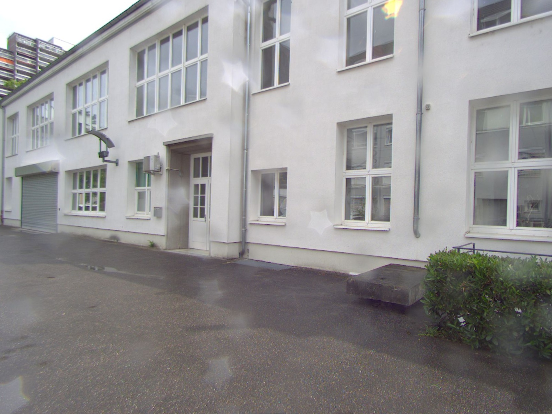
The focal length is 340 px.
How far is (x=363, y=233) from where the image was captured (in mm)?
7614

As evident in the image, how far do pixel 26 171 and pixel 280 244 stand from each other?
62.2ft

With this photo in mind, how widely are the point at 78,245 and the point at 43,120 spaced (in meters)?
12.6

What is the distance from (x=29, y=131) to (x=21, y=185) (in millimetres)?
3381

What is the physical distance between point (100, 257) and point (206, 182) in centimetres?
390

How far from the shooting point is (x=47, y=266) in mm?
8191

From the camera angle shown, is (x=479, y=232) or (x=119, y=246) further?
(x=119, y=246)

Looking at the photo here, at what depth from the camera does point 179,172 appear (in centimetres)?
1180

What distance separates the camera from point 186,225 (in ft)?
39.7

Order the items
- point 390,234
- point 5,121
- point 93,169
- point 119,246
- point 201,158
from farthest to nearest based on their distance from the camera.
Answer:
point 5,121 > point 93,169 > point 201,158 > point 119,246 > point 390,234

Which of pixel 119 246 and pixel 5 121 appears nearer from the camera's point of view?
pixel 119 246

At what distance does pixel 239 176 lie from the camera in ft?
32.8

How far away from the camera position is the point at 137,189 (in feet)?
44.5

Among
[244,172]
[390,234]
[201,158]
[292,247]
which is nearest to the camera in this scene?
[390,234]

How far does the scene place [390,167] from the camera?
723 centimetres

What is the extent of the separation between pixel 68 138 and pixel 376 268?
54.5ft

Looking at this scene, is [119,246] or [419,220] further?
[119,246]

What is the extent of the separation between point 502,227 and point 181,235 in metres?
9.49

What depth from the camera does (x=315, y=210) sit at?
8395mm

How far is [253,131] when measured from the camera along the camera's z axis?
9.78 m

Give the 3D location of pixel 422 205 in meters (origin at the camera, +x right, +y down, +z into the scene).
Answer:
(2.94, -0.04, 6.80)

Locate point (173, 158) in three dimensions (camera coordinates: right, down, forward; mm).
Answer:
(-3525, -1604, 11721)

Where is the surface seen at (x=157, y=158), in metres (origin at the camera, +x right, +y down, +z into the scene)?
(-4.03, -1.59, 11.56)
